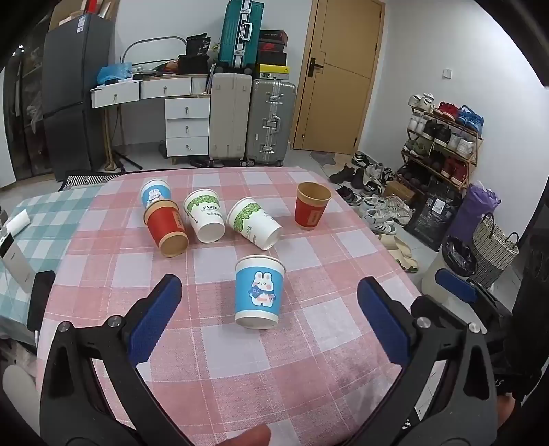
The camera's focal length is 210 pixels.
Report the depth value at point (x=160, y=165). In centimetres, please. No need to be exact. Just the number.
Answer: 161
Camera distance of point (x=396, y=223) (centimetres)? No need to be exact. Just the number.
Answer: 137
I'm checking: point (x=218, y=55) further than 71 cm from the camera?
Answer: Yes
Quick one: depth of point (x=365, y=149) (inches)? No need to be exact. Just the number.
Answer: 96
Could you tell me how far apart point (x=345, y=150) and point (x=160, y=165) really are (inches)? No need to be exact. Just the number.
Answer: 85
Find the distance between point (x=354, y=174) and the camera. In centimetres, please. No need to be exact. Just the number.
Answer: 180
